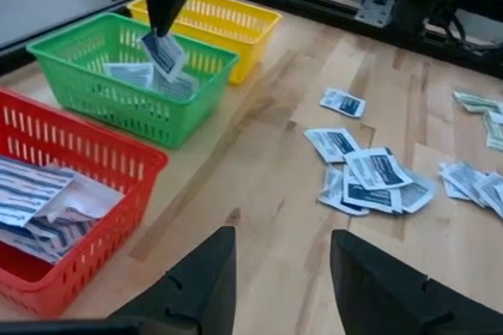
Prompt: how much distance between gripper fingers and the green basket @ (121, 87)
I need it in cm. Answer in JSON.
Response: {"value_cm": 24.6}

Prompt: Need depth of the held packet @ (164, 54) from the camera. I need it in cm. Answer in JSON.
Response: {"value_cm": 33.2}

Prompt: On which side, left or right, of the fingers is the held packet @ (164, 54)? Answer in JSON.
Response: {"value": "left"}

Prompt: Q: Based on the wrist camera image, which vertical direction must the end effector shift to point directly at the held packet @ (164, 54)? Answer in JSON.
Response: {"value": "up"}

